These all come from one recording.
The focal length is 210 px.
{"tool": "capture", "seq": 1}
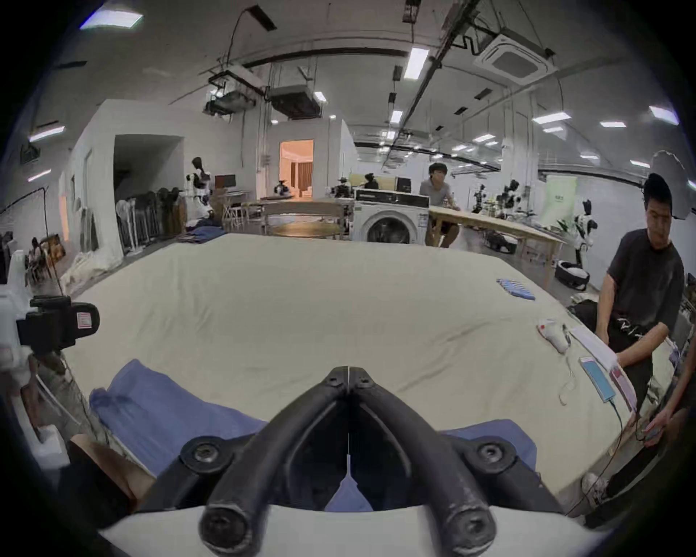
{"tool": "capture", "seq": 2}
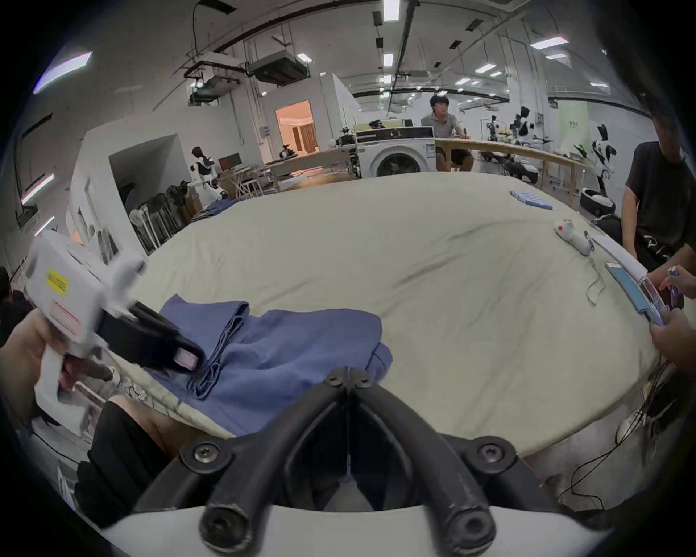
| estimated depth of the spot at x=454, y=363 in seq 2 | 0.19 metres |
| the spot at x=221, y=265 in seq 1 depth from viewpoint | 0.69 metres |
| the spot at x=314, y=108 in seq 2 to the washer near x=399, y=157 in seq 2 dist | 5.45 metres |
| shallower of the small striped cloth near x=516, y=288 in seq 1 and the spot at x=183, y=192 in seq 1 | The small striped cloth near x=516, y=288 in seq 1 |
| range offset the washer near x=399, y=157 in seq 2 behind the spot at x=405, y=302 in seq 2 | 1.09 metres |
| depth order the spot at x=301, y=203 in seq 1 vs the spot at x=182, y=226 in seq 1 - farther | The spot at x=182, y=226 in seq 1 |
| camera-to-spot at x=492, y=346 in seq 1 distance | 0.37 metres |
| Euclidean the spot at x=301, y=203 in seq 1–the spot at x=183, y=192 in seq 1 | 3.04 metres |
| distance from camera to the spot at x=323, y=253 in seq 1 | 0.89 metres |
